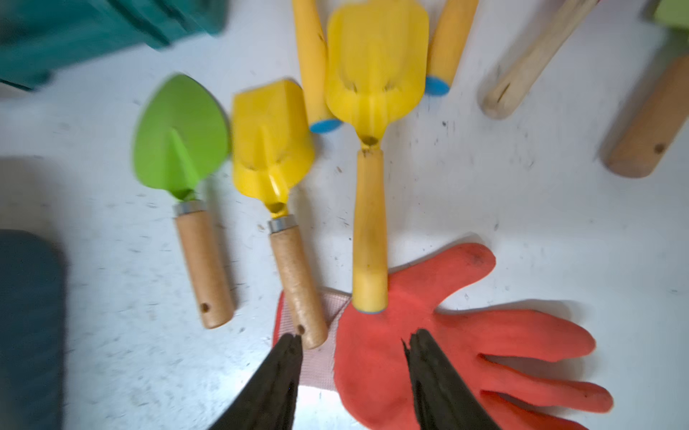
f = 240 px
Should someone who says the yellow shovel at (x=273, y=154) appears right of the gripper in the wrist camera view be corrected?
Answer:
yes
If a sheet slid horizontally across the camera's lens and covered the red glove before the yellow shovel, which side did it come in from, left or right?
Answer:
right
